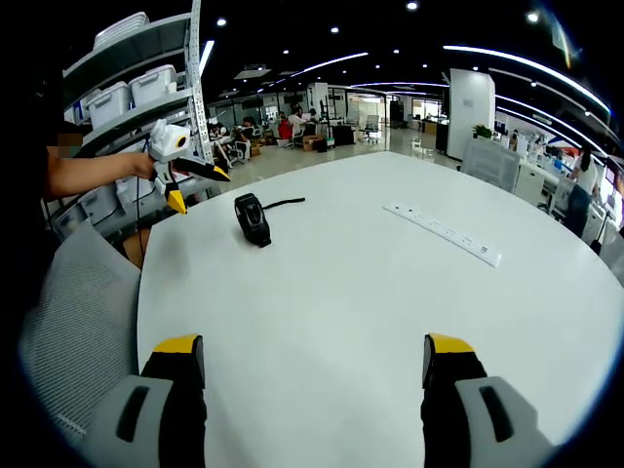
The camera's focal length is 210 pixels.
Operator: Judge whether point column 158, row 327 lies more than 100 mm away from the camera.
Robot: yes
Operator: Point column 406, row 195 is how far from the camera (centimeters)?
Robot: approximately 53.8 cm
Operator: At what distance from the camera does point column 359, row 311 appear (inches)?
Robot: approximately 10.0 in
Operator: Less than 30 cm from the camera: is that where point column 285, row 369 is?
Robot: yes
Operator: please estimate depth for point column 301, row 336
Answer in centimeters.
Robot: approximately 22.9 cm
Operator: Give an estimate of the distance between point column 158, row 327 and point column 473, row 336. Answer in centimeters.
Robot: approximately 45.3 cm
